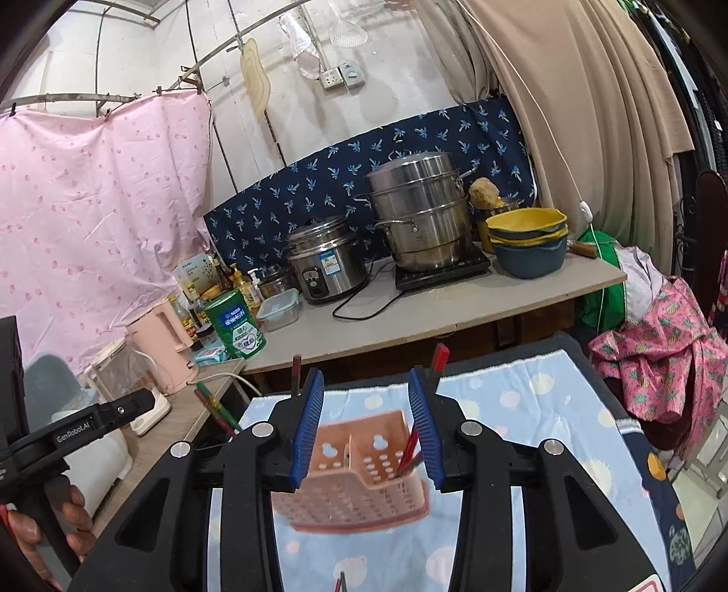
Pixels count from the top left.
Question: Distance from camera to the spot at (283,328): does it exceed 80 in? Reply YES or NO.
Answer: NO.

Question: Which lies at a shorter distance from the camera: the spot at (529,196) or the spot at (359,492)?
Answer: The spot at (359,492).

Question: How far away from the viewer does the spot at (486,239) sit, in inches?
Answer: ~34.1 in.

Question: Find the distance between the spot at (529,196) and the spot at (462,363). (in inches)
Answer: ~29.0 in.

Question: The spot at (476,215) and the spot at (283,328): distance, in inches?
Answer: ~29.3 in.

Question: What's the range from the camera to the spot at (476,215), in inches?
Answer: ~34.2 in.

Question: Next: the spot at (462,363) or the spot at (254,436), which is closer to the camera?
Answer: The spot at (254,436).

